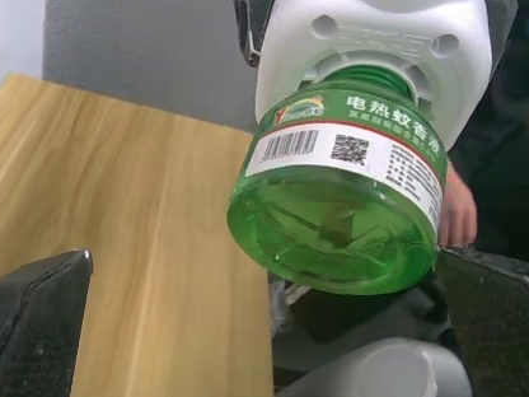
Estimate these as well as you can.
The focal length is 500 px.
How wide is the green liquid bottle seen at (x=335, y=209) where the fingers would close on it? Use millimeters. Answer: ~38mm
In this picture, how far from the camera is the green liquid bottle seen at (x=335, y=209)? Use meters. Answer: ~0.09m
